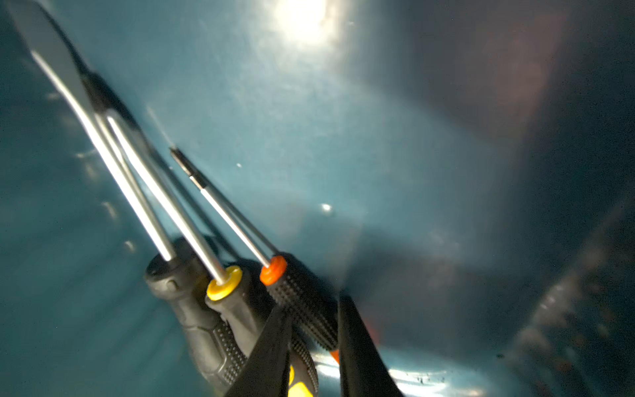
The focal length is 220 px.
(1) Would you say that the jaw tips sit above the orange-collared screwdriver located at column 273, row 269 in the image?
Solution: No.
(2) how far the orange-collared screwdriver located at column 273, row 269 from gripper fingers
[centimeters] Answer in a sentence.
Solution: From the end effector fingertips to the orange-collared screwdriver located at column 273, row 269 it is 3.1 cm.
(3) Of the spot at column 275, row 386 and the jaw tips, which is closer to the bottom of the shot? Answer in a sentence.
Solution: The spot at column 275, row 386 is closer to the bottom edge than the jaw tips.
